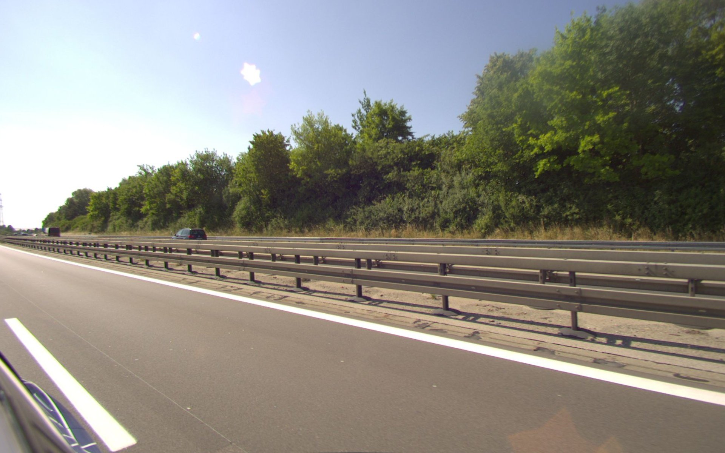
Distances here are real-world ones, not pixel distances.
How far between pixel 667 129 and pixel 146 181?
69194 millimetres

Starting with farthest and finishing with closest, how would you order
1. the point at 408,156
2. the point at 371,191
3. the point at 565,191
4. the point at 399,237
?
the point at 371,191 > the point at 408,156 > the point at 399,237 > the point at 565,191

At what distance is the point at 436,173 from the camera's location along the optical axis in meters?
29.4

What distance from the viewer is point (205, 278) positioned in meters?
11.8

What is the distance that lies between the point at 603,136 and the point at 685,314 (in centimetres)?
1960

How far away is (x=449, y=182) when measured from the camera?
93.3 ft

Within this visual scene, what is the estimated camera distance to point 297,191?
3796 cm

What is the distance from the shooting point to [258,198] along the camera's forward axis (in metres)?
44.0

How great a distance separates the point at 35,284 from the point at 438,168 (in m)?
24.9

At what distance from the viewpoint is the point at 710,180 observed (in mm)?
18483

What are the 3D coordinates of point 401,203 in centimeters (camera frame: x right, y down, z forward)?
(351, -168, 2948)

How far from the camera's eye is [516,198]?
2353 cm

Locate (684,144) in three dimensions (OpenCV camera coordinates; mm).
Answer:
(18652, -4450, 21432)

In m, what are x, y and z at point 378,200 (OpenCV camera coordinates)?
(1.80, -2.06, 31.98)

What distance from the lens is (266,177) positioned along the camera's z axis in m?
40.7

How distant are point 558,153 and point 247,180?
32.9m

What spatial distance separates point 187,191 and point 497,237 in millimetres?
44079

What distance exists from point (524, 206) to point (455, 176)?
19.9 ft

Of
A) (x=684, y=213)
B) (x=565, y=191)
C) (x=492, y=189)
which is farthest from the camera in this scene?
(x=492, y=189)

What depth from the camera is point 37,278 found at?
13.0m

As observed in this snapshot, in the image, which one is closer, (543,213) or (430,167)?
(543,213)

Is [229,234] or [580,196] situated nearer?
[580,196]

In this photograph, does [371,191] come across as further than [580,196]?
Yes
